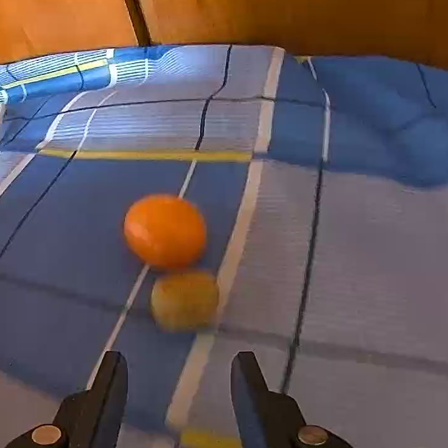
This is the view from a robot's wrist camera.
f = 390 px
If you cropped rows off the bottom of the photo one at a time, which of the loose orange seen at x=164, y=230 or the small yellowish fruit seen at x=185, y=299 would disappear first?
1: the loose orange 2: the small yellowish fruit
2

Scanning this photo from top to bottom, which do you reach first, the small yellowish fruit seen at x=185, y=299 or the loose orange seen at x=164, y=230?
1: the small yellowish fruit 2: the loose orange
2

